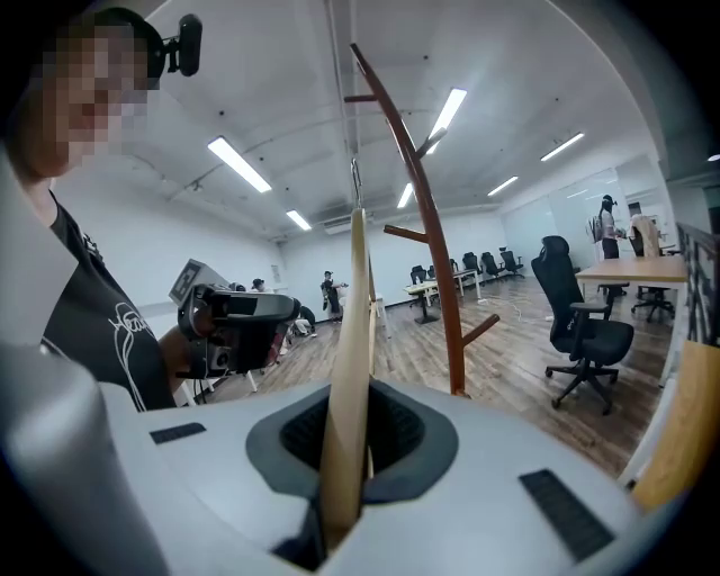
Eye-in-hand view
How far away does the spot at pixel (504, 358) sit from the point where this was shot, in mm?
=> About 1352 mm
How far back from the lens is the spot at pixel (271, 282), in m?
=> About 4.456 m
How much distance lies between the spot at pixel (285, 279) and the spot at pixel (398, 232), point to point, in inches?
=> About 219.6 in
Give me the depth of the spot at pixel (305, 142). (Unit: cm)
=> About 210.4 cm
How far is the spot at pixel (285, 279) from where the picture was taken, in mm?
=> About 5289 mm
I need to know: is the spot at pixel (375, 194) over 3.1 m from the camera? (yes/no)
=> Yes
